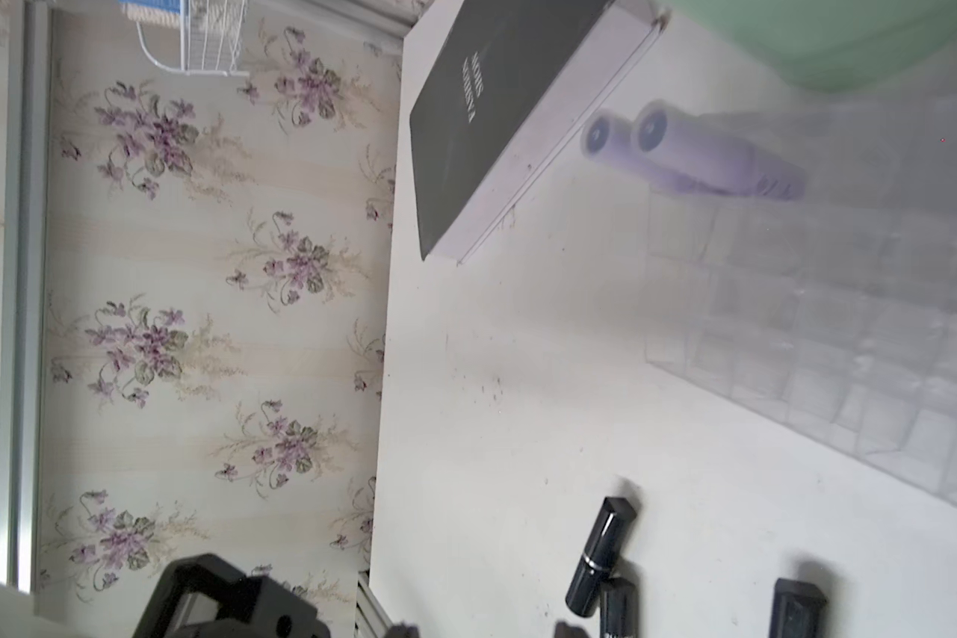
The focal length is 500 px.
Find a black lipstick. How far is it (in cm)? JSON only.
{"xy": [617, 513], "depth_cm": 28.5}
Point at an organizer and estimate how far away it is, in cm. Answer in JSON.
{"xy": [921, 314], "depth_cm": 18.3}
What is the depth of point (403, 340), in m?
0.617
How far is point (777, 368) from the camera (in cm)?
22.9
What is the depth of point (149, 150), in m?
0.570
